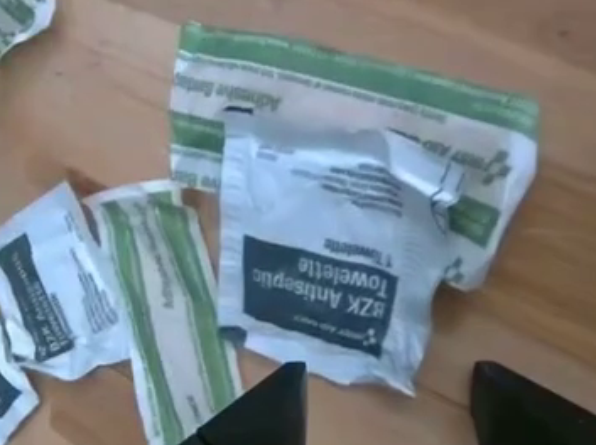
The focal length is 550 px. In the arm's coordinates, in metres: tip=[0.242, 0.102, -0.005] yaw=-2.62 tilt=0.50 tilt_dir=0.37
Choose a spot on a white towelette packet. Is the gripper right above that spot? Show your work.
White towelette packet: at (333, 275)
Where the gripper would land: (412, 367)
Offset right in the picture: about -0.019 m
Offset up in the picture: about 0.018 m
Picture right, in the arm's axes = (cos(yaw), sin(yaw)) = (cos(-2.62), sin(-2.62)) = (-0.867, -0.498)
Picture up, in the arm's axes = (-sin(yaw), cos(yaw)) = (0.498, -0.867)
Move = offset right * picture right + offset up * picture up = -0.019 * (-0.867, -0.498) + 0.018 * (0.498, -0.867) = (0.025, -0.006) m
Goal = tip + move = (0.242, 0.102) + (0.025, -0.006) = (0.267, 0.096) m
Length of the move = sqrt(0.025^2 + (-0.006)^2) = 0.026 m
Lined up (within 0.02 m)? 0.026 >= 0.02, so no
